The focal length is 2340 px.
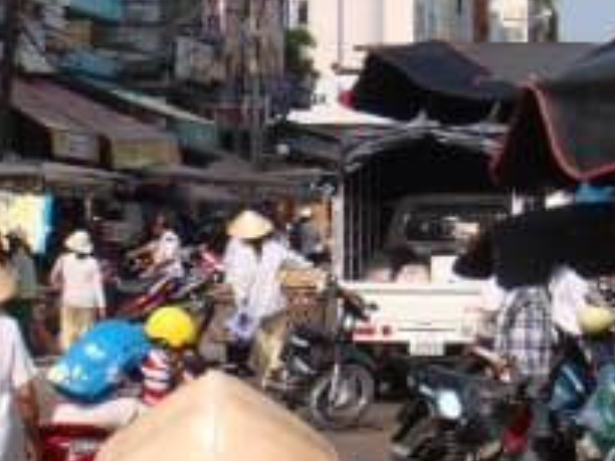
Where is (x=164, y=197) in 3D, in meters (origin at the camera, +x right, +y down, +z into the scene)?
(-2.85, -0.66, 46.60)

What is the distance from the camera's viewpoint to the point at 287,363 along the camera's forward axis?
70.0 feet

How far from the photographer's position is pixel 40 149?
43289mm

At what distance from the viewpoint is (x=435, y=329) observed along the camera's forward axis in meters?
22.5

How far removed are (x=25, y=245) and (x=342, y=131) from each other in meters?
4.44

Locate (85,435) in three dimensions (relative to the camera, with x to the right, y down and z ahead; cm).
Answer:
(-107, 99, 1130)

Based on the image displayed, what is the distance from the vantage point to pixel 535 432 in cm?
1168

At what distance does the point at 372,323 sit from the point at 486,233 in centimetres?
1322

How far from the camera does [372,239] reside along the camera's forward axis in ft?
80.4

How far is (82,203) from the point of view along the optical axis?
124 ft

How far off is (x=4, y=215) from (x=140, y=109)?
59.5ft

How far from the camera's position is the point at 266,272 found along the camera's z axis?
74.6 feet

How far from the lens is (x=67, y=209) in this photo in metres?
37.9

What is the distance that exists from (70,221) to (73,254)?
31.3 feet

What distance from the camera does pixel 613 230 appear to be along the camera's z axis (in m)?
8.67

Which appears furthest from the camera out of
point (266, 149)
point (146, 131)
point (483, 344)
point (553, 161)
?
point (266, 149)

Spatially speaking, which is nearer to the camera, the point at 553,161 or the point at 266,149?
the point at 553,161

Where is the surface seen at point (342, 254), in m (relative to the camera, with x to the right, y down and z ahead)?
(0.35, 0.25, 24.07)

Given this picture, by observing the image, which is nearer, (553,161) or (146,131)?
(553,161)

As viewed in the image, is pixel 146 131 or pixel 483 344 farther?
pixel 146 131

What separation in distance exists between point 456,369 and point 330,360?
380cm

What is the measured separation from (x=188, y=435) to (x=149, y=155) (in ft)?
127

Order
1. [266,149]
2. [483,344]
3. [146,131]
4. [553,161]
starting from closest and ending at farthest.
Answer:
[553,161], [483,344], [146,131], [266,149]
